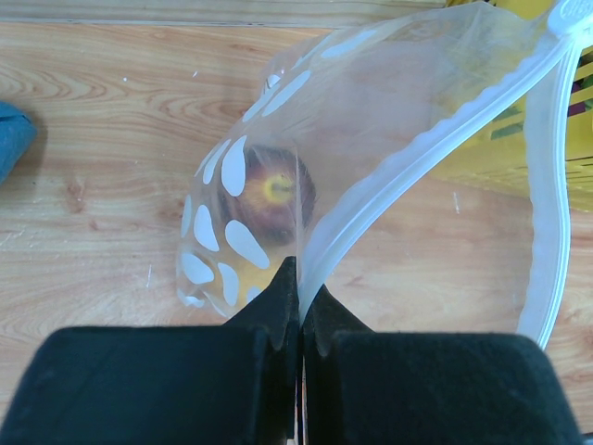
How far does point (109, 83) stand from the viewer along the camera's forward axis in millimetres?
331

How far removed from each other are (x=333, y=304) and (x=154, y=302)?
0.282 metres

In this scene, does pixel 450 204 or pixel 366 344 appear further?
pixel 450 204

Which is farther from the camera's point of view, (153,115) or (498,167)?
(153,115)

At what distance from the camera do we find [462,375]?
0.105ft

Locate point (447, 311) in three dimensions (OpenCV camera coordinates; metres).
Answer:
(0.169, 0.099, 0.419)

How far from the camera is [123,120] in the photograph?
1.095ft

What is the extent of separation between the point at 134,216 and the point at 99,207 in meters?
0.031

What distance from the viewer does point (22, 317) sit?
30.6 cm

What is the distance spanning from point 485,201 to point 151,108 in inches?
15.30

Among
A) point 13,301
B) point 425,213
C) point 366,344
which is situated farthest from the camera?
point 425,213

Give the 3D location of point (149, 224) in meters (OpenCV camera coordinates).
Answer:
(-0.142, -0.001, 0.336)

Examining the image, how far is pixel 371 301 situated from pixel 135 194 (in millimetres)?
262

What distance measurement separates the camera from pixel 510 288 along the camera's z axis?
0.444 meters

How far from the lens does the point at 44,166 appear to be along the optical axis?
315mm

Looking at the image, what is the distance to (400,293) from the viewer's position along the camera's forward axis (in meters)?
0.403

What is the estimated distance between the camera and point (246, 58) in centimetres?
36.7

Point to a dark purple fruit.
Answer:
(273, 198)

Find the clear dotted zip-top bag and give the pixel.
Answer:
(223,233)
